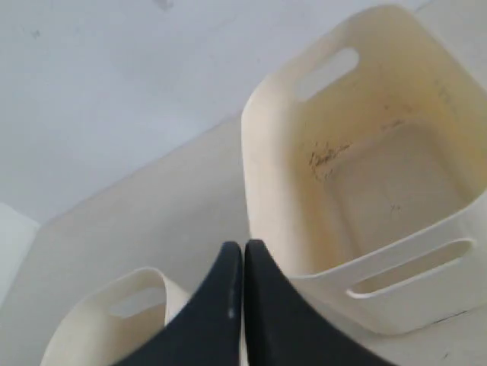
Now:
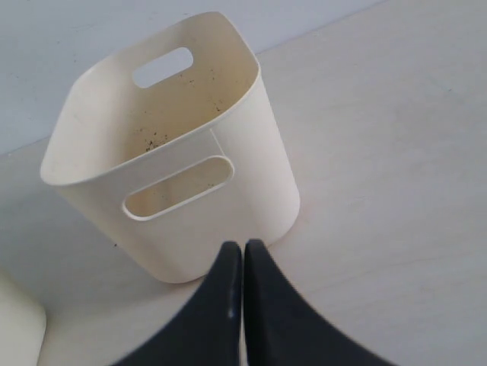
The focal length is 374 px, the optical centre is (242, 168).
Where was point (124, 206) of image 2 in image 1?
[349, 290]
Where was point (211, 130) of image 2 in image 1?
[461, 220]
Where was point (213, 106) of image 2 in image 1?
[381, 104]
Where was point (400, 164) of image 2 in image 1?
out of view
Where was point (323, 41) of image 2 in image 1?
out of view
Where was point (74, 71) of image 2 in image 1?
[215, 73]
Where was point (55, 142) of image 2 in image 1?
[249, 200]
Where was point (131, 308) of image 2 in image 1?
hidden
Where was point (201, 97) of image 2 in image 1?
[366, 97]
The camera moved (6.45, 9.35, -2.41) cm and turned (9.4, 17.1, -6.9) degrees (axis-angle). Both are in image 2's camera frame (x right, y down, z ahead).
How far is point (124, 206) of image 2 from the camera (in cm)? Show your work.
In image 1: (349, 290)
Lens distortion: small
With the camera's turn undone = (349, 290) rotated by (-9.4, -17.1, 6.9) degrees = (218, 363)
Disparity in y = 363 − 206 = 157 px
Pixels from centre = 363 − 168 = 195 px
Depth = (focal length × move down − pixels from centre × move ahead) ÷ disparity = (374 × 9.35 − 195 × (-2.41)) ÷ 157 = (3496.9 − (-469.95)) ÷ 157 = 3966.85 ÷ 157 = 25.3 cm
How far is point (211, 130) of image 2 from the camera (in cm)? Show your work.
In image 1: (461, 220)
Lens distortion: small
With the camera's turn undone = (461, 220) rotated by (-9.4, -17.1, 6.9) degrees = (325, 293)
Disparity in y = 293 − 130 = 163 px
Pixels from centre = 293 − 168 = 125 px
Depth = (focal length × move down − pixels from centre × move ahead) ÷ disparity = (374 × 9.35 − 125 × (-2.41)) ÷ 163 = (3496.9 − (-301.25)) ÷ 163 = 3798.15 ÷ 163 = 23.3 cm
